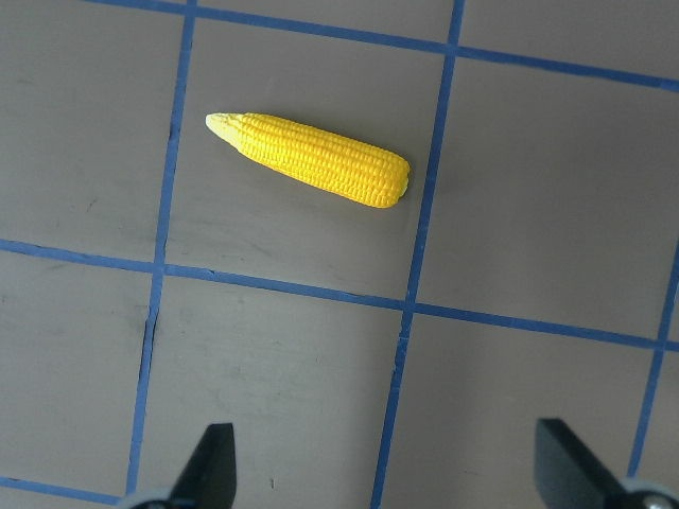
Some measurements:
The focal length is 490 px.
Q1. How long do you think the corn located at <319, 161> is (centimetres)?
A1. Around 18.4 centimetres, longest side.

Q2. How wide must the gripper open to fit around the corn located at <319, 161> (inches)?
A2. Around 1.8 inches, I'd say.

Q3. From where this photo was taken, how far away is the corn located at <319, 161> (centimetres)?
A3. Approximately 41.0 centimetres.

